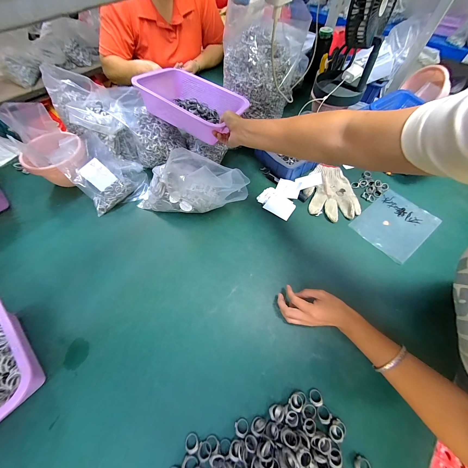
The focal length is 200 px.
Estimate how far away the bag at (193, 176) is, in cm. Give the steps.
Edge pixels: (150, 182), (249, 181)
True size ≈ 25.5 cm
Apparent size = √((249 - 150)² + (182 - 181)²) = 99 px
Distance = focal length · true size / apparent size = 200 · 25.5 / 99 = 51.5 cm
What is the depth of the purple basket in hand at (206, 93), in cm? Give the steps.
Edge pixels: (131, 80), (227, 128)
True size ≈ 29.5 cm
Apparent size = √((227 - 131)² + (128 - 80)²) = 107 px
Distance = focal length · true size / apparent size = 200 · 29.5 / 107 = 55.1 cm
